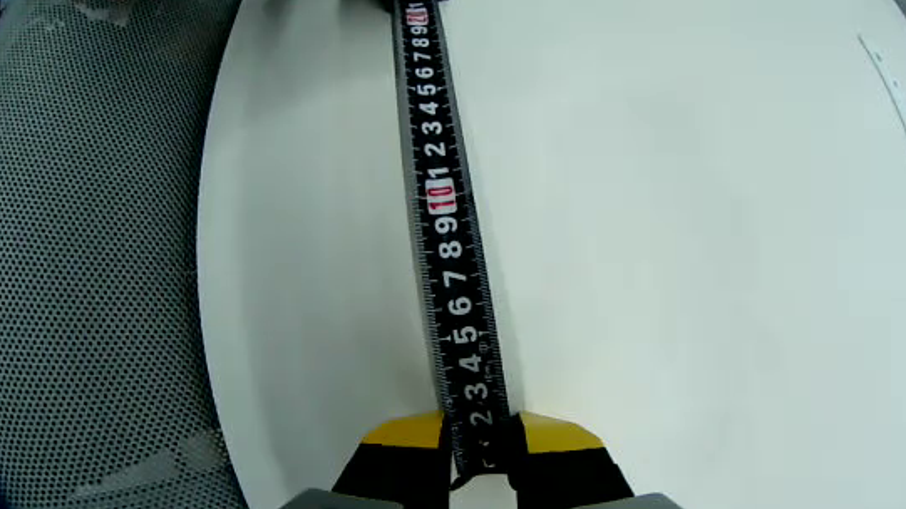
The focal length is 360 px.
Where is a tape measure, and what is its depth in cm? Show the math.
Pixel: (449, 257)
Edges: (413, 242), (478, 232)
Size in pixels = sqrt((478 - 413)^2 + (242 - 232)^2) = 66 px
True size: about 2.3 cm
Depth = focal length * true size / size in pixels = 360 * 2.3 / 66 = 12.5 cm
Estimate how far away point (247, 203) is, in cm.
14.8
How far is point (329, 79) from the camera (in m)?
0.157
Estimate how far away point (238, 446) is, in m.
0.128
